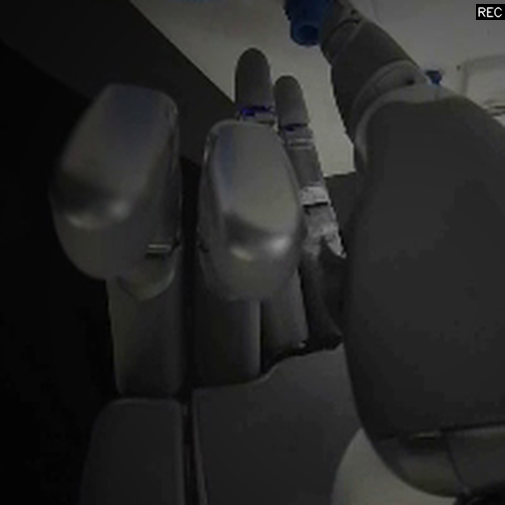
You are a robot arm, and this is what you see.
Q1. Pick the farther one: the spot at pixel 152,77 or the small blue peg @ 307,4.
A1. spot at pixel 152,77

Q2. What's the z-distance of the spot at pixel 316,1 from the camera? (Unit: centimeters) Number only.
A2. 11.8

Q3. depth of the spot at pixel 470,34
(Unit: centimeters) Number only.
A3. 13.7

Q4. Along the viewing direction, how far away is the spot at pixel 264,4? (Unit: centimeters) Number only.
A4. 14.1

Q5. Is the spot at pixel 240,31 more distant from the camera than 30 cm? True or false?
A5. False

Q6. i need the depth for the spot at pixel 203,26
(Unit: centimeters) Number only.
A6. 15.9

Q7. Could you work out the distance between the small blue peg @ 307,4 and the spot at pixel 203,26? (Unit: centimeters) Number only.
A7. 6.4

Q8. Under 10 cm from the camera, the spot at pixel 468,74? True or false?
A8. False

